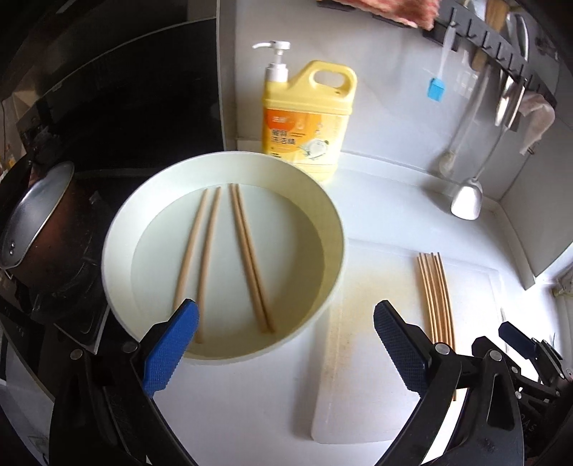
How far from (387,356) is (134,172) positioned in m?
0.57

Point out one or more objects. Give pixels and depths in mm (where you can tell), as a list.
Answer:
- yellow dish-soap jug [308,118]: 291 mm
- white basin [118,229]: 221 mm
- lid [32,222]

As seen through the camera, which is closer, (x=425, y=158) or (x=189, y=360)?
(x=189, y=360)

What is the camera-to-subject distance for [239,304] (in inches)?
9.10

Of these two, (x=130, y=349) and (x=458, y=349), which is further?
(x=458, y=349)

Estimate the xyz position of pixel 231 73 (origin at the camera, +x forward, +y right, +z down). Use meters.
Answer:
(0.292, -0.095, -0.287)

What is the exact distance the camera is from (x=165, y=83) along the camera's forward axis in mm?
246

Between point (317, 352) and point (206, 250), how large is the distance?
183 millimetres

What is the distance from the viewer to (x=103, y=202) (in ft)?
0.94

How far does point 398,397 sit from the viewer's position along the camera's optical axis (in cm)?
18.1

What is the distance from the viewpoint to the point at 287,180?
1.027 ft

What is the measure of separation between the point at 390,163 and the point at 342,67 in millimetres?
240

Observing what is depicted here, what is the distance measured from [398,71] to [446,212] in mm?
313

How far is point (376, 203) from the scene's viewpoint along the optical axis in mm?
381

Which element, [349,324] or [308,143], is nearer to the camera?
[349,324]

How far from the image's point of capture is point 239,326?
216mm

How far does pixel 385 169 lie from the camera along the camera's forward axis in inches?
16.67

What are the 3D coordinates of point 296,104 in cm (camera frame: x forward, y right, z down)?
(27.2, 1.4, -19.4)
